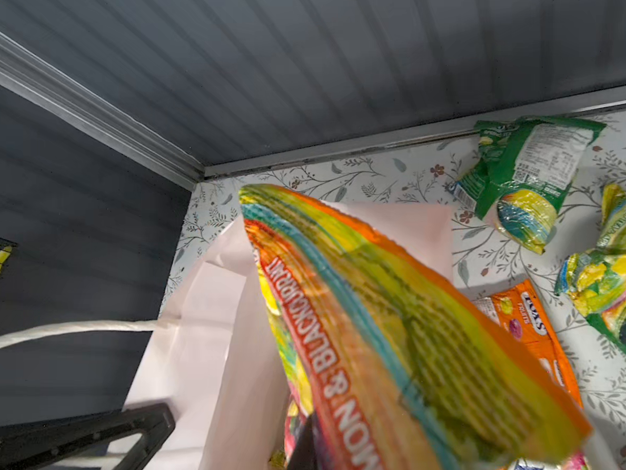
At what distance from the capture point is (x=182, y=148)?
70.1 cm

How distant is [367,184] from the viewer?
1.698ft

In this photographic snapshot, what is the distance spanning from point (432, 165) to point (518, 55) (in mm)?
156

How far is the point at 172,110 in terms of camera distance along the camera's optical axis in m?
0.597

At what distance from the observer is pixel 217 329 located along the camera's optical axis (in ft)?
0.682

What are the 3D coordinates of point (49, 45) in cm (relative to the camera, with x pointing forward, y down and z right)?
(51.6, -23.2, -34.0)

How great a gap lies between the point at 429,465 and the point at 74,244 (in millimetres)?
662

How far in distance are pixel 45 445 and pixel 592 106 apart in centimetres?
53.4

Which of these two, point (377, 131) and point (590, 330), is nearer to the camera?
point (590, 330)

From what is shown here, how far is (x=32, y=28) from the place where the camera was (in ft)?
1.615

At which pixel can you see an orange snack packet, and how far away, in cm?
(391, 360), 7.4 cm

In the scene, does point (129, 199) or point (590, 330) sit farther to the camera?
point (129, 199)

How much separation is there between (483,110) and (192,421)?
1.492ft

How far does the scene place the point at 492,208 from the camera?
37.2 centimetres

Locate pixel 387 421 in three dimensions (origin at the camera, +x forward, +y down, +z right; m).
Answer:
(0.067, 0.033, 0.014)

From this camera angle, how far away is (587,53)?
338 millimetres

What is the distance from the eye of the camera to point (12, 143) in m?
0.545

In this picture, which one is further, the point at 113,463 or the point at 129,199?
the point at 129,199
